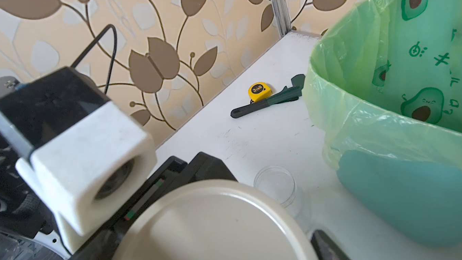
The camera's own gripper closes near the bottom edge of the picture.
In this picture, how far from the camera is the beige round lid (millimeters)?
The camera is 86 millimetres from the beige round lid.
